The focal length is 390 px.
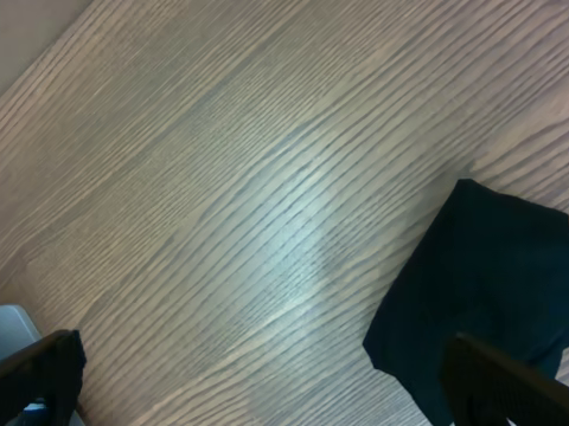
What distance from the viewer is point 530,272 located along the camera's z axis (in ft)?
0.947

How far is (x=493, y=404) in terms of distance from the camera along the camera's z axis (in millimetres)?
79

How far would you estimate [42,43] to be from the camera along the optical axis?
400mm

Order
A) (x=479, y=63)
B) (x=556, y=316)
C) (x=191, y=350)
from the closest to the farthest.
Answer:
(x=556, y=316)
(x=479, y=63)
(x=191, y=350)

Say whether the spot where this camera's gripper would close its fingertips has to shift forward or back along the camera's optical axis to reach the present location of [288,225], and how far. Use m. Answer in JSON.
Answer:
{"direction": "forward", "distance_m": 0.261}

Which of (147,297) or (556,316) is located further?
(147,297)

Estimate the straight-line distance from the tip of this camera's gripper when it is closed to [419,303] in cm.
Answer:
25.6

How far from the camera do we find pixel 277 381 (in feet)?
1.158

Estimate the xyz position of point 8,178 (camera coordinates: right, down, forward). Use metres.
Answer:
(-0.308, -0.039, 0.409)

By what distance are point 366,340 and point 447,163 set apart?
166 millimetres

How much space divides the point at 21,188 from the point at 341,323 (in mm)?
368

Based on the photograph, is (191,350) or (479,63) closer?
(479,63)

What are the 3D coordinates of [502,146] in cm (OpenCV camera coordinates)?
(18.0, -5.6, 32.8)

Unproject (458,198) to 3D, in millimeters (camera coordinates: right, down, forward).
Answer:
(139, -12, 316)

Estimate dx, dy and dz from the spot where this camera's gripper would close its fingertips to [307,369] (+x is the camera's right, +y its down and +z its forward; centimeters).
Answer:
(2.7, 10.7, 25.4)

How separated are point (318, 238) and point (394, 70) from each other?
163 mm

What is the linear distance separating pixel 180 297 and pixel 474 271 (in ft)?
0.851

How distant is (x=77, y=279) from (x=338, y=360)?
0.906 feet

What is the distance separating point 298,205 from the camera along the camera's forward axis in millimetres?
354

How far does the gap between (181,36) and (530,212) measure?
0.351 m

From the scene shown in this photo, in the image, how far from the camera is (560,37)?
32.3cm

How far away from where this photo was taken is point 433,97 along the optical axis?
0.338m

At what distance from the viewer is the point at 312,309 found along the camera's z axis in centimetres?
35.0

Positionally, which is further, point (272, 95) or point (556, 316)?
point (272, 95)

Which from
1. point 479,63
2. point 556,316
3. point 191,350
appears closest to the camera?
point 556,316

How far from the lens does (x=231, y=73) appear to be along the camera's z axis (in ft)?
1.210

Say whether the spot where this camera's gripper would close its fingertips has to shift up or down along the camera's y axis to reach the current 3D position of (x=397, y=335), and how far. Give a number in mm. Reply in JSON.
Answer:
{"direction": "down", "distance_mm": 67}
